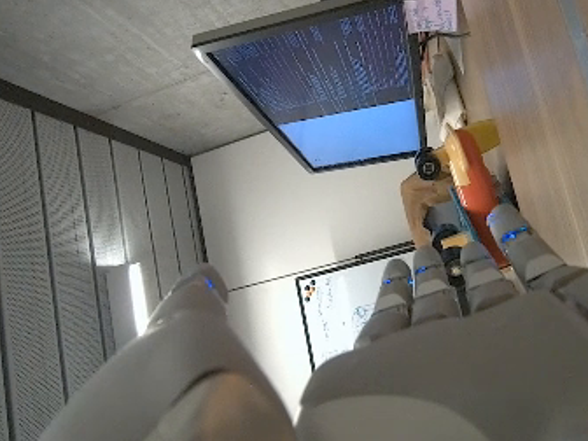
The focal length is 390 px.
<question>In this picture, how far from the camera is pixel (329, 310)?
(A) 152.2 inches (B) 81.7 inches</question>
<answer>B</answer>
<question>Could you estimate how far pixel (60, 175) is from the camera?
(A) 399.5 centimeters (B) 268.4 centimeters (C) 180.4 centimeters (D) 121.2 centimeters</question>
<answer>C</answer>
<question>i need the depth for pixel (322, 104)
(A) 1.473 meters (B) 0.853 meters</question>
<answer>B</answer>
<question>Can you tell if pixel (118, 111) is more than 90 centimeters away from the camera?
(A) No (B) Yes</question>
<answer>B</answer>
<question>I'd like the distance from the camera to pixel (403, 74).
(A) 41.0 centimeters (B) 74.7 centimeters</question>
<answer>B</answer>
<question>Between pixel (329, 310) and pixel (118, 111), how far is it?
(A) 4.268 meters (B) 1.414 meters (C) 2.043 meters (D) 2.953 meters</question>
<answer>B</answer>
